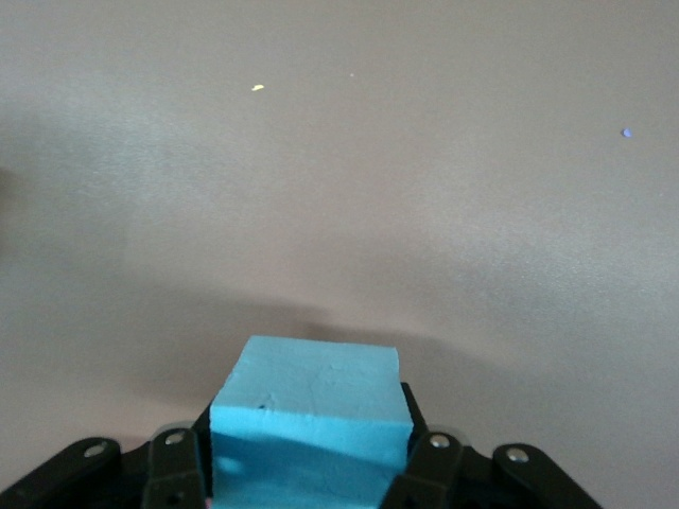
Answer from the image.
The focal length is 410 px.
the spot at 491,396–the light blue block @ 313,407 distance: 15.0 cm
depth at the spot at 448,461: 10.4 cm
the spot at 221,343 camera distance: 22.5 cm
